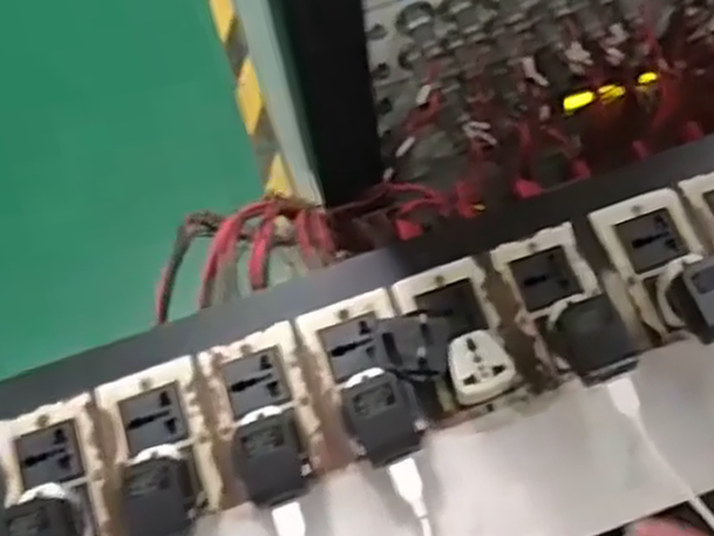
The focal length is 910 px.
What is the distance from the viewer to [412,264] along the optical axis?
65.3 cm

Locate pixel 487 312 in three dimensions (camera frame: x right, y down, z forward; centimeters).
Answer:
(8.9, 3.1, 61.8)

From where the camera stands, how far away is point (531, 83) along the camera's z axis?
0.692 meters

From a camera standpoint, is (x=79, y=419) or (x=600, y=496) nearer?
(x=600, y=496)

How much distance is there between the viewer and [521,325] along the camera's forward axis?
61.1 cm

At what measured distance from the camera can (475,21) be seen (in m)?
0.655

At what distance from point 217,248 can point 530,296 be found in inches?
9.74

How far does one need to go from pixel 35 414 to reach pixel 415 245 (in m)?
0.284

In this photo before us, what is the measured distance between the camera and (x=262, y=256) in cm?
67.9

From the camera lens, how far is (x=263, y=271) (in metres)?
0.678

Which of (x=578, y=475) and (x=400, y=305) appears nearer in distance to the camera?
(x=578, y=475)

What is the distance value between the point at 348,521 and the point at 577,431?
15.6 centimetres

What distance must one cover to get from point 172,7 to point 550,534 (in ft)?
4.135

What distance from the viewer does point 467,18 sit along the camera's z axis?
65.5cm

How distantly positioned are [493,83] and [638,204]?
0.553 ft

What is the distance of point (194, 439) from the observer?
0.603 meters

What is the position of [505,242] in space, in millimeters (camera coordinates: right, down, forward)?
(107, -18, 642)

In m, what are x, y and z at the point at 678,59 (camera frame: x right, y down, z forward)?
(0.269, -0.175, 0.740)

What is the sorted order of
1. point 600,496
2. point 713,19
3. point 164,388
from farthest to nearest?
point 713,19 > point 164,388 > point 600,496

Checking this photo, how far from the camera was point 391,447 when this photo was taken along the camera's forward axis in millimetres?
538

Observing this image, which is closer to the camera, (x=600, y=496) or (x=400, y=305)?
(x=600, y=496)

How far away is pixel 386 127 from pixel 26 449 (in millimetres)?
368

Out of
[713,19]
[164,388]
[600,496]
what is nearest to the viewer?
[600,496]
